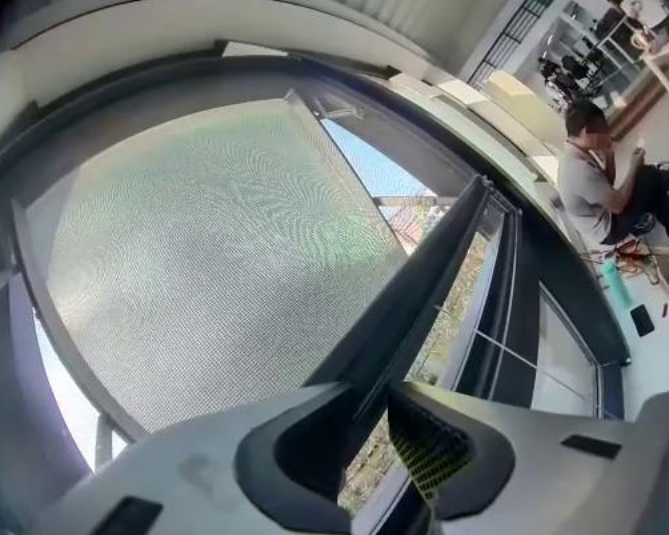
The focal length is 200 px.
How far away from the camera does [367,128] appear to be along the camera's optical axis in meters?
0.495

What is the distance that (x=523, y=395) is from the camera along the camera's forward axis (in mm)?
119

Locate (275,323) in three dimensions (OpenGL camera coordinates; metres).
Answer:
(-0.128, -0.117, -0.418)

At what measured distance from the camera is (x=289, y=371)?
1.312 ft

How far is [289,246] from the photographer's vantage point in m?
0.481

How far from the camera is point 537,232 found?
321 millimetres

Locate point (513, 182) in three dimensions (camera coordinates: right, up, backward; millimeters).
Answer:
(407, 214, -343)

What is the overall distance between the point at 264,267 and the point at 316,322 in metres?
0.170

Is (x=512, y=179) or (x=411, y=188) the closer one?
(x=512, y=179)

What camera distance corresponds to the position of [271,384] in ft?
1.229

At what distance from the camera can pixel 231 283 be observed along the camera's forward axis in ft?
1.301

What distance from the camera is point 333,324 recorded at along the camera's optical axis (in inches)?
18.88

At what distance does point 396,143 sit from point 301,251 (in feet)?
1.202

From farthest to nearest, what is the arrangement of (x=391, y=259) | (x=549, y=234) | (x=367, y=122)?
(x=391, y=259) → (x=367, y=122) → (x=549, y=234)

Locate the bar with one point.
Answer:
[425,266]

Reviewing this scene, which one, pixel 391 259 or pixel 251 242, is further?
pixel 391 259

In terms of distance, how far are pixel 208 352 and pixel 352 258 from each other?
0.407 m

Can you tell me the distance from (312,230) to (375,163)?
0.888 ft

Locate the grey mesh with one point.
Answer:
(207, 251)
